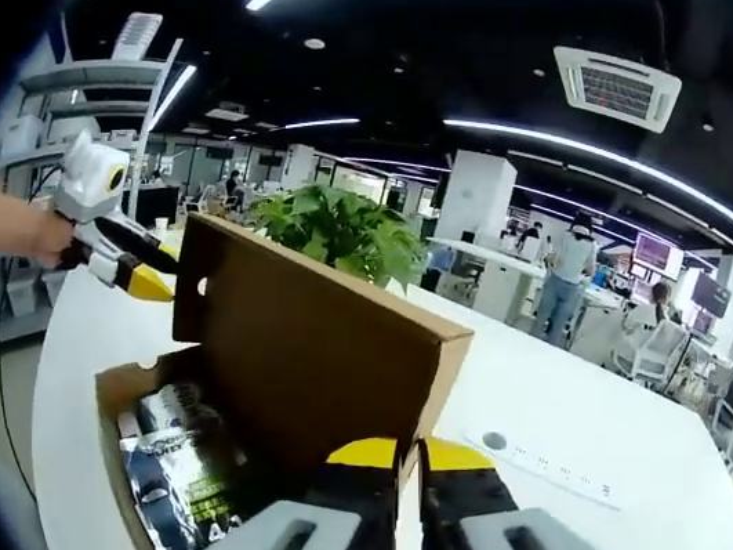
<question>How far is the spot at pixel 396,159 from where the picture was taken?</question>
<answer>approx. 5.78 m</answer>
<question>So how far is the spot at pixel 500,256 from the spot at pixel 396,159?</question>
<answer>approx. 3.48 m</answer>
<question>Which one is closer up, the spot at pixel 436,303 or the spot at pixel 500,256?</question>
<answer>the spot at pixel 436,303</answer>
<question>please estimate depth for the spot at pixel 258,133</question>
<answer>approx. 5.96 m</answer>
<question>From where the camera sits, does the spot at pixel 494,438 lie nearer than the spot at pixel 606,301? (Y/N)</question>
<answer>Y</answer>
<question>How far is the spot at pixel 486,429 from me, looking through this camera?</question>
<answer>approx. 0.38 m</answer>
<question>Find the real distance, not the image one, between the spot at pixel 486,429 and the spot at pixel 606,301.</question>
<answer>approx. 2.84 m</answer>
